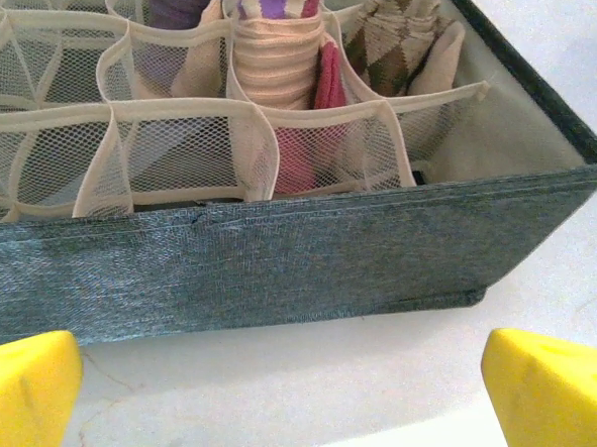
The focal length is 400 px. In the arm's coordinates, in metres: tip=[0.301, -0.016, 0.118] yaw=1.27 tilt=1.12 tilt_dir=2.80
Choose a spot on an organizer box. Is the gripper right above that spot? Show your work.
Organizer box: at (254, 265)
Spot straight below the gripper: (261, 428)
Error right in the picture: about -0.006 m
Error up in the picture: about 0.041 m
Picture right, in the arm's axes = (cos(yaw), sin(yaw)) = (cos(1.27), sin(1.27)) = (0.296, 0.955)
Picture up, in the arm's axes = (-sin(yaw), cos(yaw)) = (-0.955, 0.296)
Move = error right * picture right + error up * picture up = -0.006 * (0.296, 0.955) + 0.041 * (-0.955, 0.296) = (-0.041, 0.006) m
Target = tip + move = (0.301, -0.016) + (-0.041, 0.006) = (0.260, -0.010) m
Length of the move = sqrt((-0.041)^2 + 0.006^2) = 0.041 m
Lined up (within 0.02 m)? 0.041 >= 0.02, so no
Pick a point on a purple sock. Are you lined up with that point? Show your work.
Purple sock: at (188, 3)
Spot straight below the gripper: (261, 428)
Error right in the picture: about -0.052 m
Error up in the picture: about 0.215 m
Picture right, in the arm's axes = (cos(yaw), sin(yaw)) = (cos(1.27), sin(1.27)) = (0.296, 0.955)
Picture up, in the arm's axes = (-sin(yaw), cos(yaw)) = (-0.955, 0.296)
Move = error right * picture right + error up * picture up = -0.052 * (0.296, 0.955) + 0.215 * (-0.955, 0.296) = (-0.221, 0.014) m
Target = tip + move = (0.301, -0.016) + (-0.221, 0.014) = (0.080, -0.002) m
Length of the move = sqrt((-0.221)^2 + 0.014^2) = 0.221 m
Lined up (within 0.02 m)? 0.221 >= 0.02, so no
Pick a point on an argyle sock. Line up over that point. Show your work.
Argyle sock: at (400, 28)
Spot straight below the gripper: (261, 428)
Error right in the picture: about 0.065 m
Error up in the picture: about 0.167 m
Picture right, in the arm's axes = (cos(yaw), sin(yaw)) = (cos(1.27), sin(1.27)) = (0.296, 0.955)
Picture up, in the arm's axes = (-sin(yaw), cos(yaw)) = (-0.955, 0.296)
Move = error right * picture right + error up * picture up = 0.065 * (0.296, 0.955) + 0.167 * (-0.955, 0.296) = (-0.140, 0.112) m
Target = tip + move = (0.301, -0.016) + (-0.140, 0.112) = (0.161, 0.096) m
Length of the move = sqrt((-0.140)^2 + 0.112^2) = 0.179 m
Lined up before moving (within 0.02 m)? 0.179 >= 0.02, so no
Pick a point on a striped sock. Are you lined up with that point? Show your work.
Striped sock: at (276, 74)
Spot straight below the gripper: (261, 428)
Error right in the picture: about 0.001 m
Error up in the picture: about 0.148 m
Picture right, in the arm's axes = (cos(yaw), sin(yaw)) = (cos(1.27), sin(1.27)) = (0.296, 0.955)
Picture up, in the arm's axes = (-sin(yaw), cos(yaw)) = (-0.955, 0.296)
Move = error right * picture right + error up * picture up = 0.001 * (0.296, 0.955) + 0.148 * (-0.955, 0.296) = (-0.141, 0.045) m
Target = tip + move = (0.301, -0.016) + (-0.141, 0.045) = (0.160, 0.029) m
Length of the move = sqrt((-0.141)^2 + 0.045^2) = 0.148 m
Lined up (within 0.02 m)? 0.148 >= 0.02, so no
